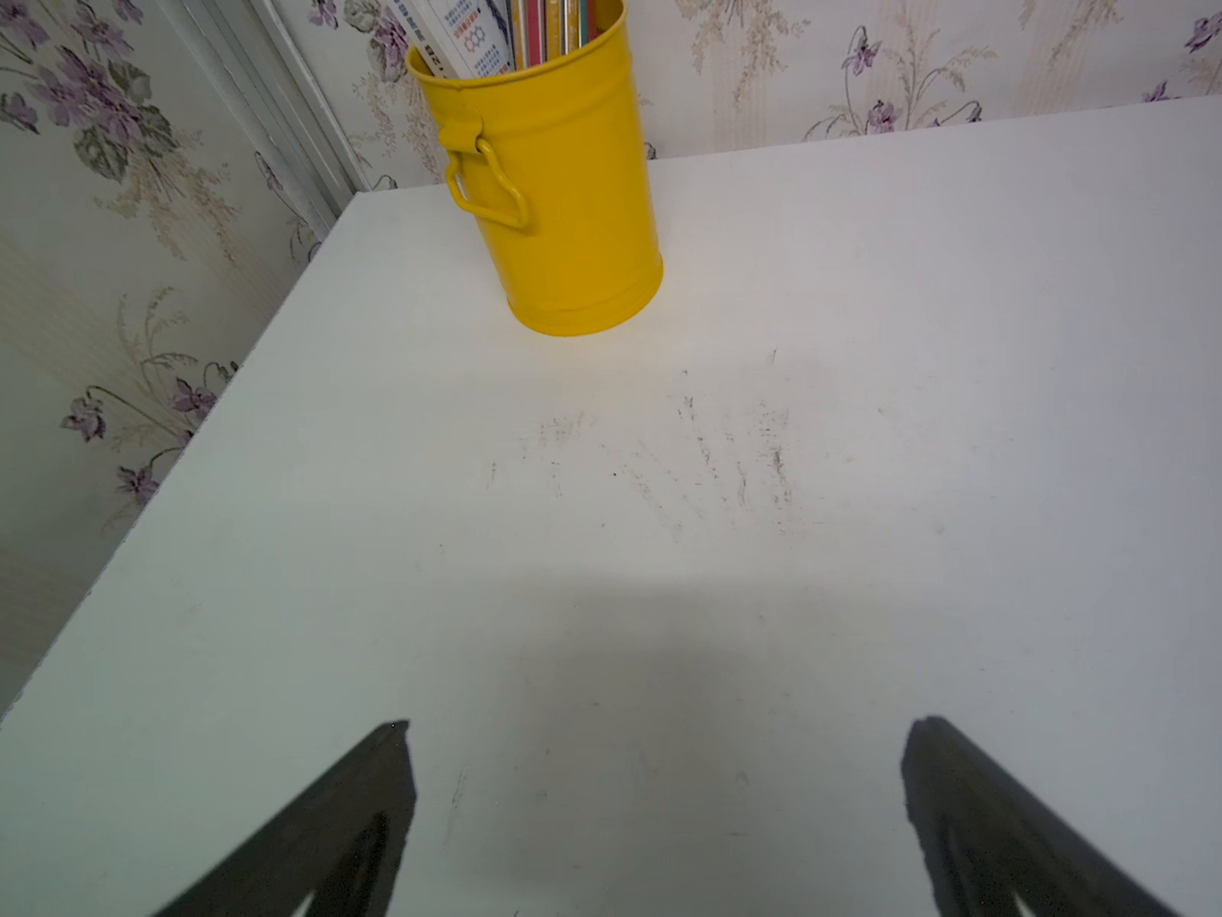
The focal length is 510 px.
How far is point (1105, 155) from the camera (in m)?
0.317
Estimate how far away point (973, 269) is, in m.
0.268
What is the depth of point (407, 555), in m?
0.211
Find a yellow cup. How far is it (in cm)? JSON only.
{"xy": [542, 128], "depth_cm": 20.3}
